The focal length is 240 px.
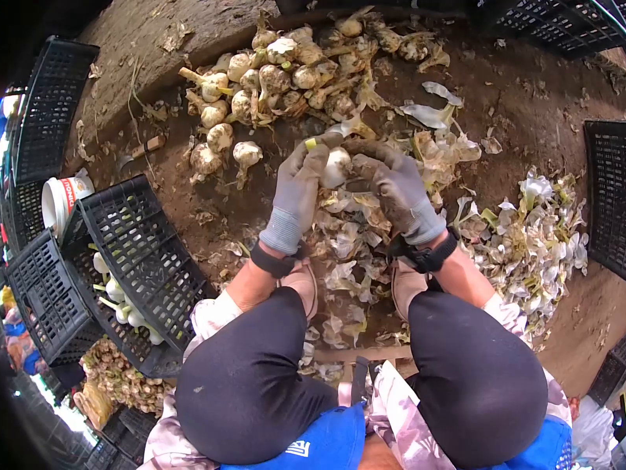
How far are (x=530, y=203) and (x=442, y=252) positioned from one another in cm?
37.2

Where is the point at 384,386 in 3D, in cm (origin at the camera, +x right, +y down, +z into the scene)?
(6.0, 13.7, 17.9)

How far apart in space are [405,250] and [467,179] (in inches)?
9.78

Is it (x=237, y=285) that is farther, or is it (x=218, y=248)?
(x=218, y=248)

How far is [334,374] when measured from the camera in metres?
0.57

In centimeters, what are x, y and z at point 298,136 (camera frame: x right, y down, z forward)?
(-3.1, -18.1, 42.0)

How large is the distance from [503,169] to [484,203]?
9.3cm

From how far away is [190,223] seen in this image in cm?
54.4

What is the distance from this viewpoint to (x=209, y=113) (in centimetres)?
37.5

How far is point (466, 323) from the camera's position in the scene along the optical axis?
17.2 cm

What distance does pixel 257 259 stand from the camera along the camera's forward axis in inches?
11.80

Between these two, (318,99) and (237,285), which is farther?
(318,99)

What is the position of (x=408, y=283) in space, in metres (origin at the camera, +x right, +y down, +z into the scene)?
(0.179, 0.092, 0.422)

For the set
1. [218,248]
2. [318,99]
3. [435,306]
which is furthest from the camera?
[218,248]

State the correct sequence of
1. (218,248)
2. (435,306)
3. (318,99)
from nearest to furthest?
(435,306) → (318,99) → (218,248)

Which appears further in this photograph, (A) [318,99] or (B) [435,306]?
(A) [318,99]

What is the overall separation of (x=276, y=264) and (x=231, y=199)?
263 millimetres

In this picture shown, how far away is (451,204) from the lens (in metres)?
0.45

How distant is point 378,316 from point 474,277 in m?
0.32

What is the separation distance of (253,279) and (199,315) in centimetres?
9.8

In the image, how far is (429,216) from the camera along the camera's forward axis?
0.26 m

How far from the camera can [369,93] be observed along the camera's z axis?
350 mm

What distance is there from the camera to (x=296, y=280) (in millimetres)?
492
